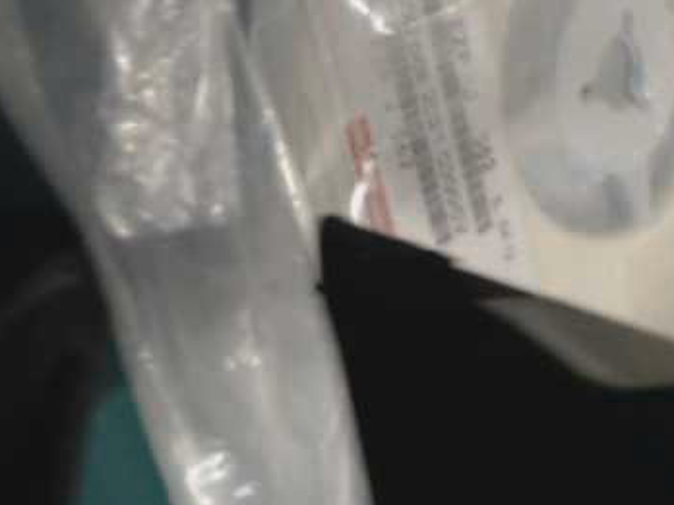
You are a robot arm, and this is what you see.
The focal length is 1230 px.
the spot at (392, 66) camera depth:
19.0 cm
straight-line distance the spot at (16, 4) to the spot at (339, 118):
5.2 cm
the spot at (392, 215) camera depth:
19.3 cm
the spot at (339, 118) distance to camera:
18.6 cm
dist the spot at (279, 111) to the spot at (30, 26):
3.9 cm
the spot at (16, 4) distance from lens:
16.0 cm
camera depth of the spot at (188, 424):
17.7 cm
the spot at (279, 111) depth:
18.0 cm
